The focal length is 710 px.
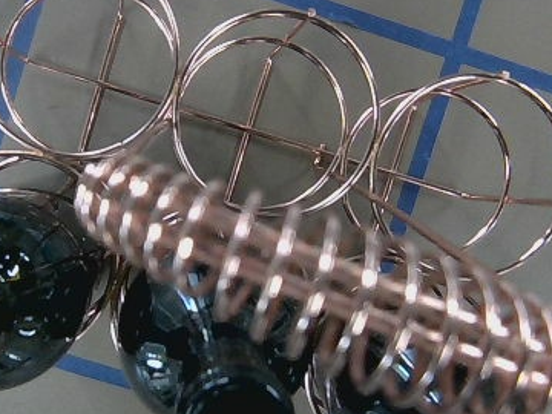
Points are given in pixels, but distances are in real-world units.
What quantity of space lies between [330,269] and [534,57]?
1.238ft

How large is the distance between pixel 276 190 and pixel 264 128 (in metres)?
0.037

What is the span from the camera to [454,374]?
0.333 feet

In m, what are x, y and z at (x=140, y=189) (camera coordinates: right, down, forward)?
(-0.018, -0.002, 0.091)

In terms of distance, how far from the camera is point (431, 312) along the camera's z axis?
92 millimetres

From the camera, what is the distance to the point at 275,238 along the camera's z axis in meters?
0.088

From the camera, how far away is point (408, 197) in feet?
1.384

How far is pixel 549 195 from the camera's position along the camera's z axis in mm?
432

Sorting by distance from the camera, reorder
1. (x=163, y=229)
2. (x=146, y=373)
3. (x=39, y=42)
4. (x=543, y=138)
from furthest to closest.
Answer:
(x=543, y=138) > (x=39, y=42) > (x=146, y=373) > (x=163, y=229)

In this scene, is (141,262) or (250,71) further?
(250,71)

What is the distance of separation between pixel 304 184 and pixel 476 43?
0.127 m

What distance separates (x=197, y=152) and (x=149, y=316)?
0.173 meters

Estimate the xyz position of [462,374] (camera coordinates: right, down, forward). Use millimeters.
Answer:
(26, 23, 100)

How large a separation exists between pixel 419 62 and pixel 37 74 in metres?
0.218

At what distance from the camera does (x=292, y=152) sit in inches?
16.18

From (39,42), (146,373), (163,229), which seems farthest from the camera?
(39,42)

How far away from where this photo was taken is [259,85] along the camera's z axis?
405 mm

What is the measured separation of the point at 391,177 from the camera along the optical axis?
416mm

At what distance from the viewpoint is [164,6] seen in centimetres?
37.1

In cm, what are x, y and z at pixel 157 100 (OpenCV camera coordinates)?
(-6.8, -6.1, 40.0)

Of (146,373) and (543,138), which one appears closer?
(146,373)

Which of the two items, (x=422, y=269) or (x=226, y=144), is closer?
(x=422, y=269)

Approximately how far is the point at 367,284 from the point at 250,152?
0.322 meters
